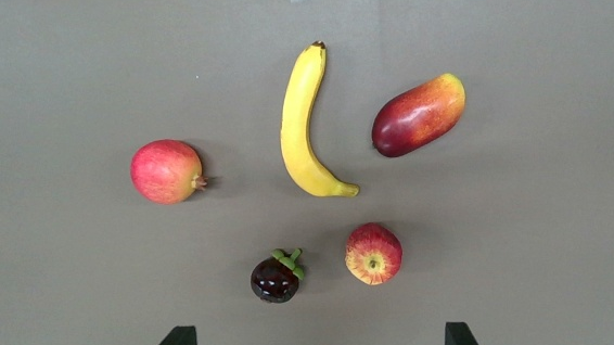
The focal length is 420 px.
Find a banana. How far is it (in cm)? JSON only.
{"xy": [307, 170], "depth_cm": 50.5}
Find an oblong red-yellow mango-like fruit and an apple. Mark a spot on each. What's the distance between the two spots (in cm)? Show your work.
Oblong red-yellow mango-like fruit: pixel (420, 115), depth ≈ 46.7 cm
Apple: pixel (374, 251), depth ≈ 51.0 cm
Gap across the image ≈ 16.5 cm
Depth gap = 51.0 - 46.7 = 4.3 cm
Straight-line distance = sqrt(gap across the image^2 + depth gap^2) = sqrt(16.5^2 + 4.3^2) = 17.1 cm
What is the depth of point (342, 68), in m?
0.510
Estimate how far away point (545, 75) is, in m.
0.504
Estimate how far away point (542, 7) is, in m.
0.486
